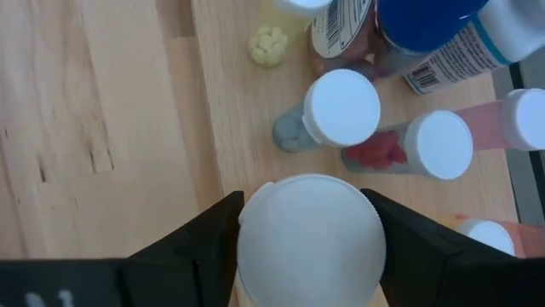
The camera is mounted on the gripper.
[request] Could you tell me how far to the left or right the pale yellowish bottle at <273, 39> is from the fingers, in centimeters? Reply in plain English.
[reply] That's 1.2 centimetres left.
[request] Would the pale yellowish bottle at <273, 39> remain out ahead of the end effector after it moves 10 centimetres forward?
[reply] No.
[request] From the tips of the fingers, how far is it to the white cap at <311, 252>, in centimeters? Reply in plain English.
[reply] approx 3.1 centimetres
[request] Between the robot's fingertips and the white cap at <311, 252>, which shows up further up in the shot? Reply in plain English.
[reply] The robot's fingertips are further up in the shot.
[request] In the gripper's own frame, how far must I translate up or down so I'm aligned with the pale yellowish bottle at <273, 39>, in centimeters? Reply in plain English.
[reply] Go 6.1 centimetres up.
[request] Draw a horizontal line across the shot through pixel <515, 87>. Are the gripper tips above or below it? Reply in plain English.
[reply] In the shot, the gripper tips are below pixel <515, 87>.
